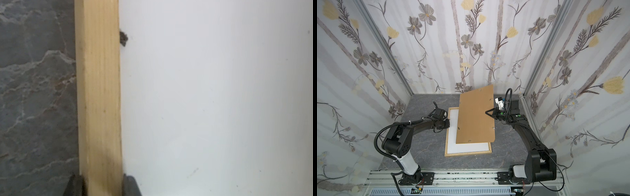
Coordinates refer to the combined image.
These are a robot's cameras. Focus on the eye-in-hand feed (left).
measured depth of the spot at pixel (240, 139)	13.1 cm
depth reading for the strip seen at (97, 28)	7.9 cm
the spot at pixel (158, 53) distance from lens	10.4 cm
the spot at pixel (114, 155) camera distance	8.9 cm
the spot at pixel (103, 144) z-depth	8.7 cm
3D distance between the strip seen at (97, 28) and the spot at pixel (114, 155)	4.4 cm
